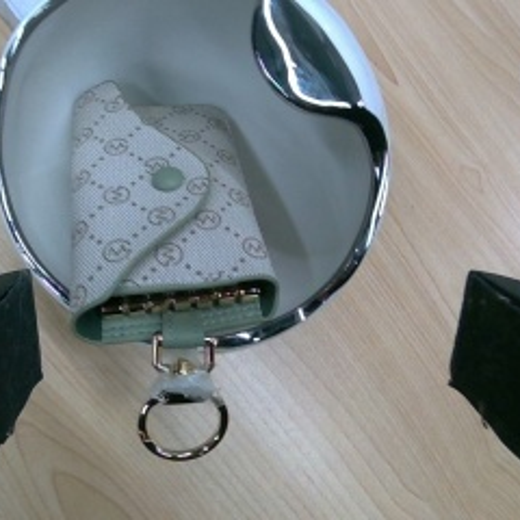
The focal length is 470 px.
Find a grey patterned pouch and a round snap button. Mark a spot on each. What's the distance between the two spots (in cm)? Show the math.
Grey patterned pouch: pixel (172, 269), depth ≈ 13.9 cm
Round snap button: pixel (170, 178), depth ≈ 15.4 cm
Difference in the image plane ≈ 2.9 cm
Depth difference = 15.4 - 13.9 = 1.5 cm
Total distance = √(difference in the image plane² + depth difference²) = √(2.9² + 1.5²) = 3.3 cm
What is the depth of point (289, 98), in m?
0.129
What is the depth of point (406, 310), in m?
0.259
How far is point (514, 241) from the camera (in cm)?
28.3
